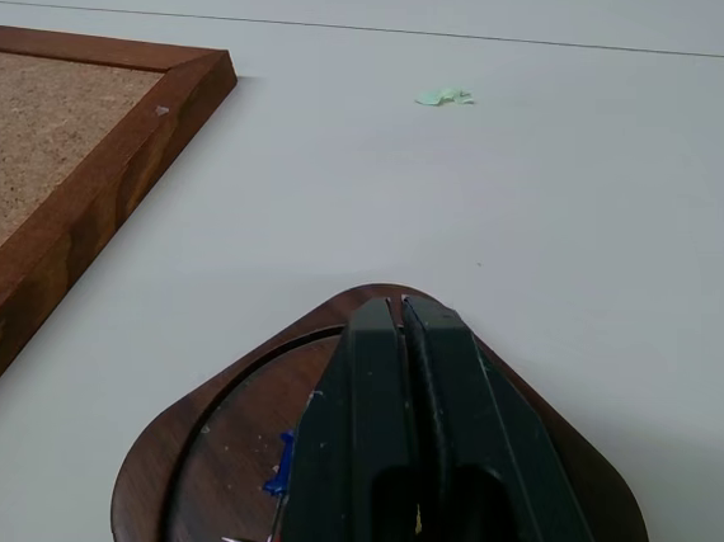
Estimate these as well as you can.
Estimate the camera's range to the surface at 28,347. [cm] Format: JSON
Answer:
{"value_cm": 13.8}
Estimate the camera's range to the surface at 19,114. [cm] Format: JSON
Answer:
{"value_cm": 19.0}
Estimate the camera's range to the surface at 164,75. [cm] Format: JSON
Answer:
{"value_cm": 19.6}
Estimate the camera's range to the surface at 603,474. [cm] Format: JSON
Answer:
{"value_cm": 9.4}
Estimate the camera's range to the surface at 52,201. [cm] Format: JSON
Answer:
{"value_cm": 15.4}
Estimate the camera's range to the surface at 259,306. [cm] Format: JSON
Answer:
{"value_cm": 14.4}
